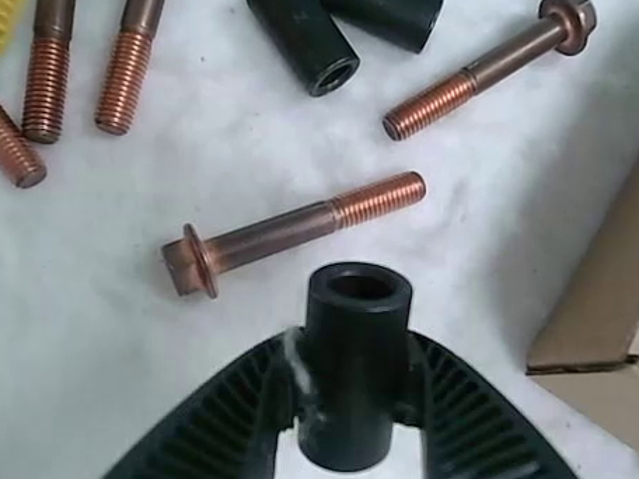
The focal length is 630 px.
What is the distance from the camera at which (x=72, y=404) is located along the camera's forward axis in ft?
0.551

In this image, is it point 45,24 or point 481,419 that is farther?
point 45,24

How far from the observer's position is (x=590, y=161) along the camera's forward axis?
196 mm

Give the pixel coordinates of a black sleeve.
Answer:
[358,301]

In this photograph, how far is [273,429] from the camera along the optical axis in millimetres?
110

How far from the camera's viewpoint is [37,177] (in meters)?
0.177

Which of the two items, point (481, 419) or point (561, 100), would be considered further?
point (561, 100)

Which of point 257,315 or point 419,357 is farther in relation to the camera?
point 257,315

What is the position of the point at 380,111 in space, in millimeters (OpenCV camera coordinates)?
(19, -39, 193)

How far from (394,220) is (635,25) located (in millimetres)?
112

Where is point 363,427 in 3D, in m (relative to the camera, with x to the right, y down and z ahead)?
(0.008, 0.036, 0.118)

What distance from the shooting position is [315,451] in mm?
122

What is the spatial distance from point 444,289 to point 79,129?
112 mm

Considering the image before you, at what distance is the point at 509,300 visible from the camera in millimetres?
183

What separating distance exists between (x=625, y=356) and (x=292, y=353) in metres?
0.075

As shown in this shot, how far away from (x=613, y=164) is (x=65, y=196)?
0.164m

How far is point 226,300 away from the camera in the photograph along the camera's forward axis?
0.580ft

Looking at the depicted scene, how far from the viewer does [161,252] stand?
17.7cm
